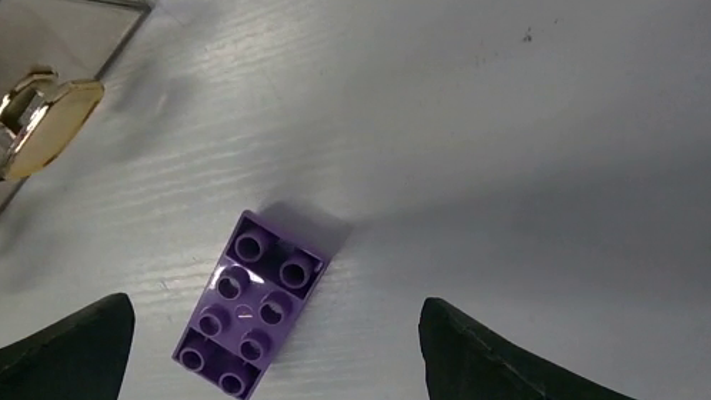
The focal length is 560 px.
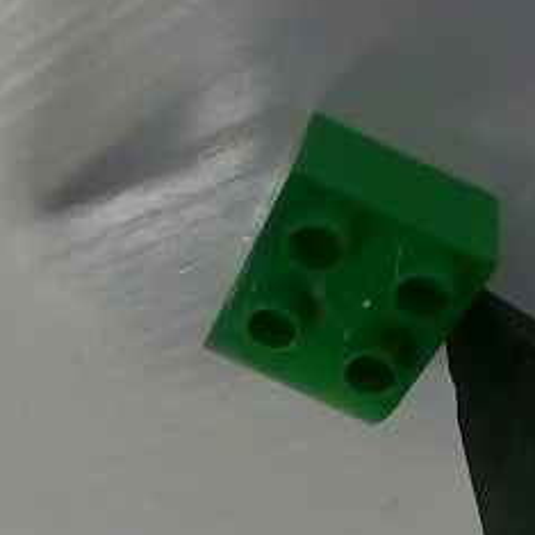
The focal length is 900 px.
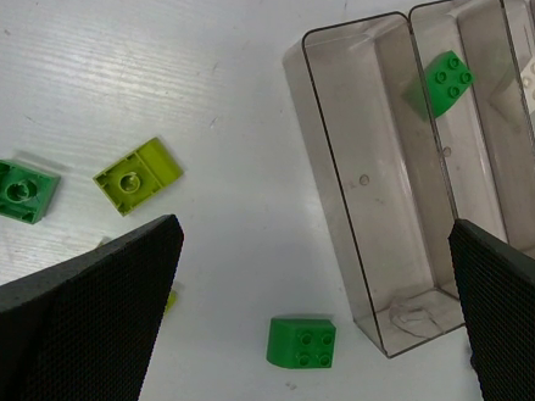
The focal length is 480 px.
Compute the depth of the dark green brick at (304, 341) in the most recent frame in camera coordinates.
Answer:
352 millimeters.
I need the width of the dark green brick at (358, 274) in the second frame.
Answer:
32 millimeters.
